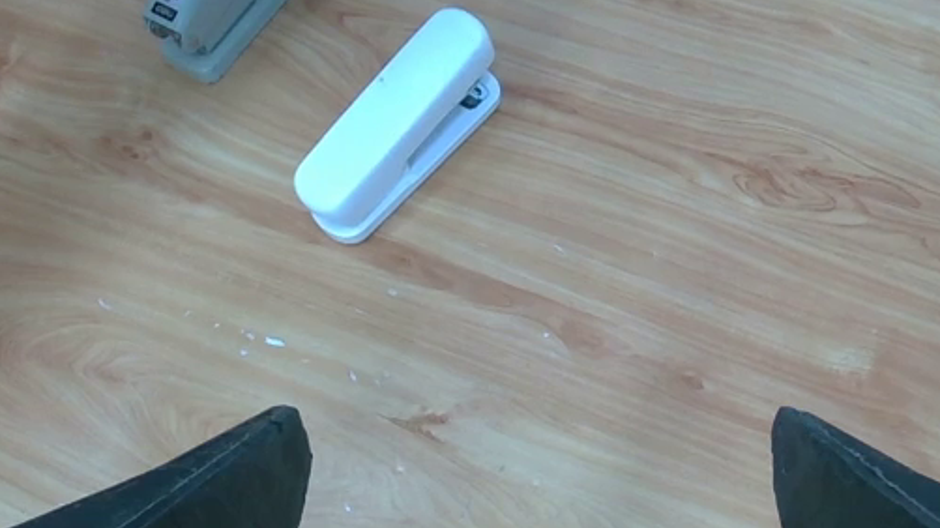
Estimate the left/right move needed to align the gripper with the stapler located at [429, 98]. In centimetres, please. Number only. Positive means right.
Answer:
-4.0
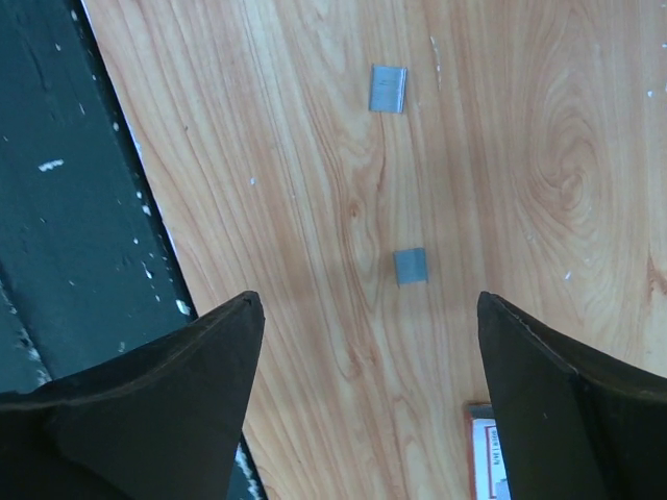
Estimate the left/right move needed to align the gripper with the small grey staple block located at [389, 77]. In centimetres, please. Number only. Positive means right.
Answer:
1.3
